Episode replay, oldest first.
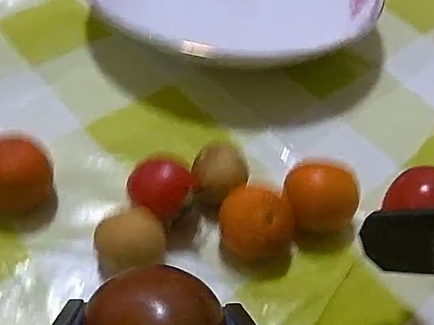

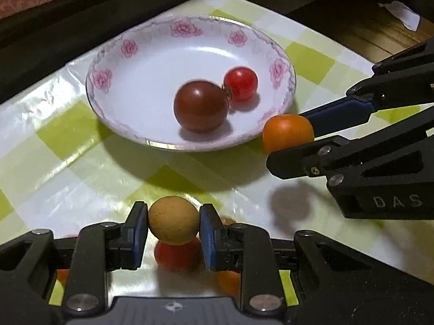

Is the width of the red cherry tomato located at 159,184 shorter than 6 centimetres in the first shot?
Yes.
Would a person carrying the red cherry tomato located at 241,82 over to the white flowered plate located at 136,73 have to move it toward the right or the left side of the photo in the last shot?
Left.
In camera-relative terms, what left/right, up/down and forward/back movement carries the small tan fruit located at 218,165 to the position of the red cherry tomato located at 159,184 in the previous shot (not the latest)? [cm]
2.4 centimetres left / 0.8 centimetres down / 0.9 centimetres back.
